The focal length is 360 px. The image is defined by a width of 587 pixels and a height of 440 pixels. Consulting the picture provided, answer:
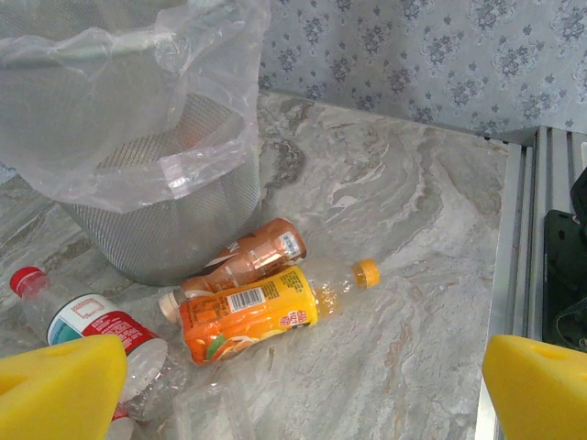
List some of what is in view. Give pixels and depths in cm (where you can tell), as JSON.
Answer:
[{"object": "brown bottle", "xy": [261, 258], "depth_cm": 37.7}, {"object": "red-capped bottle", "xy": [87, 321], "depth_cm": 32.5}, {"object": "clear bag liner", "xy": [138, 120]}, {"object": "orange-labelled bottle", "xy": [249, 316], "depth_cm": 33.0}]

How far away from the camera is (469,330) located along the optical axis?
37.6 cm

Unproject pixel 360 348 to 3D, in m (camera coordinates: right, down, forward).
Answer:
(0.064, 0.131, 0.366)

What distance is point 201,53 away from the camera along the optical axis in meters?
0.225

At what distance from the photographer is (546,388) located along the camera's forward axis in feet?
0.231

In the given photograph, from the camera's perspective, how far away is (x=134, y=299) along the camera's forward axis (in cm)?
41.1

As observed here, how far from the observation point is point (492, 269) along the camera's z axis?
42.4 cm

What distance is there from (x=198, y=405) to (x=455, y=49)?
63.2cm

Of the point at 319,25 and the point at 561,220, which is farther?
the point at 319,25

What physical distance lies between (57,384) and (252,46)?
25.9 centimetres

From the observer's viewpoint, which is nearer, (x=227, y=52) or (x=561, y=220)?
(x=227, y=52)

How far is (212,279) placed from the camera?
0.373 m

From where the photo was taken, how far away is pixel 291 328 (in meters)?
0.352

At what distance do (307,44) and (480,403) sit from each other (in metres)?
0.646

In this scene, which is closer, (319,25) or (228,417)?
(228,417)

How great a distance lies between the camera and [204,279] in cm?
37.6

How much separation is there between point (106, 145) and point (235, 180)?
139 millimetres

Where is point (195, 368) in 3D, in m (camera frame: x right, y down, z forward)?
(-0.102, 0.148, 0.356)
